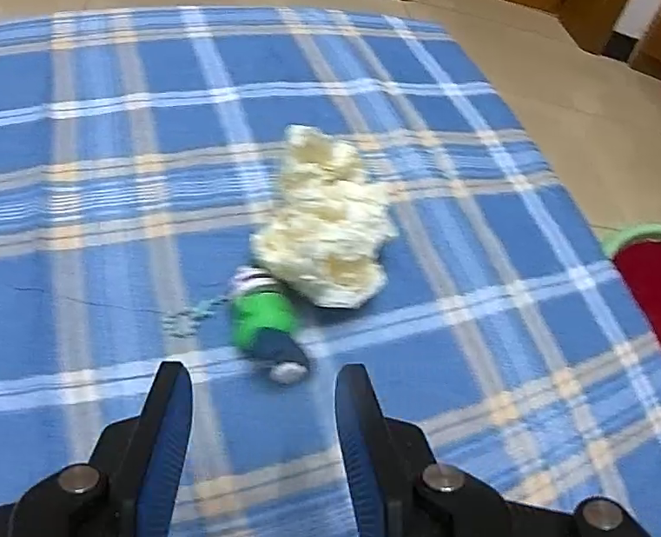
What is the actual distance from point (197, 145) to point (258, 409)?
0.438 feet

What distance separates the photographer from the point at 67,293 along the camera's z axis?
186mm

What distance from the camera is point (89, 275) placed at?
0.19 meters

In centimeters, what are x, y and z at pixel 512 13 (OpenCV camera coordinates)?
(76.2, -100.7, 189.2)

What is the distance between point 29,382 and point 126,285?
0.177 ft

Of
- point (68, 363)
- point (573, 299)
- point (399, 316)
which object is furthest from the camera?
point (573, 299)

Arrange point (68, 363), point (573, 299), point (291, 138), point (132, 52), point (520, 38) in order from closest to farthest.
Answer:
point (68, 363) < point (291, 138) < point (573, 299) < point (132, 52) < point (520, 38)

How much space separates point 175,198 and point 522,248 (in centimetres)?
17.2

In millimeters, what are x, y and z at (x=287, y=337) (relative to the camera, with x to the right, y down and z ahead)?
(-14, 24, 181)

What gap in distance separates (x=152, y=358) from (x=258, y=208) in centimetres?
8.5

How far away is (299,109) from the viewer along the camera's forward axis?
0.28 m

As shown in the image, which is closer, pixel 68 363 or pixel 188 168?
pixel 68 363

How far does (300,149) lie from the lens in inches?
7.74

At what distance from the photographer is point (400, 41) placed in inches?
14.16

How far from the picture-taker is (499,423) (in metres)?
0.20

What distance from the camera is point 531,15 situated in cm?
193.8

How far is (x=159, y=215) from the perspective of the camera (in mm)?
219

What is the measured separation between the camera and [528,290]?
0.25 meters

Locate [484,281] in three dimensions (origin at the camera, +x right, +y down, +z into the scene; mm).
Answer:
(71, 7, 241)

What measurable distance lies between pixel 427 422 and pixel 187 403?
0.11 m

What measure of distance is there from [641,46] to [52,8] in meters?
2.26

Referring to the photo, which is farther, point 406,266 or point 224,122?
point 224,122
